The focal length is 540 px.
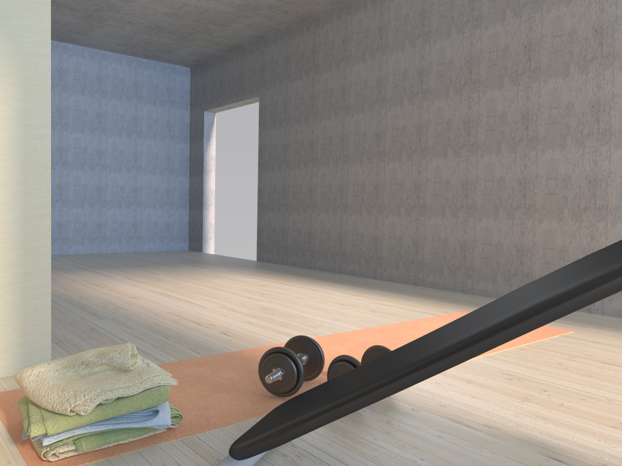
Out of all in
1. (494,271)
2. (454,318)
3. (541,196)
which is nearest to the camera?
(454,318)

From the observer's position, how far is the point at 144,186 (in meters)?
7.76

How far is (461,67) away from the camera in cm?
440

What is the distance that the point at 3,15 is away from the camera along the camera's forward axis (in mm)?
1998

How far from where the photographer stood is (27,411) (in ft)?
4.83

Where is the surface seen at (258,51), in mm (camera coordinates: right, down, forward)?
(-653, -2255, 6699)

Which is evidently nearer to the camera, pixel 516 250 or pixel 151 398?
pixel 151 398

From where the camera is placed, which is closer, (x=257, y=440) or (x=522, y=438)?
(x=257, y=440)

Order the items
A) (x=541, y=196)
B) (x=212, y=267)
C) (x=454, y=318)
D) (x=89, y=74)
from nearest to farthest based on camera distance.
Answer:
(x=454, y=318) → (x=541, y=196) → (x=212, y=267) → (x=89, y=74)

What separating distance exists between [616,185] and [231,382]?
9.34 ft

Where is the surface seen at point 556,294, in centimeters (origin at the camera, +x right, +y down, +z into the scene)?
(44, 11, 97)

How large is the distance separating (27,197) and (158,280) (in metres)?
2.84

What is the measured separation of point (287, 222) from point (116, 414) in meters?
4.89

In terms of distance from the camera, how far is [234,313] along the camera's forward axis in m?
3.38

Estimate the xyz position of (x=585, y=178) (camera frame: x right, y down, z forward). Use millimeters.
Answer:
(1860, -372, 3645)

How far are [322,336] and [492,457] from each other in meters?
1.41

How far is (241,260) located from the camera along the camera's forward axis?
6.79m

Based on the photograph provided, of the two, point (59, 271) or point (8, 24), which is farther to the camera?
point (59, 271)

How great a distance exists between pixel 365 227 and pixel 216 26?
9.90ft

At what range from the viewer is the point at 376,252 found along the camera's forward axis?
17.0 ft

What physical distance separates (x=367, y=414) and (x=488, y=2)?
3.63 meters

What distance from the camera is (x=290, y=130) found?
6.20m

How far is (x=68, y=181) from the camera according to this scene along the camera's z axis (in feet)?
23.4
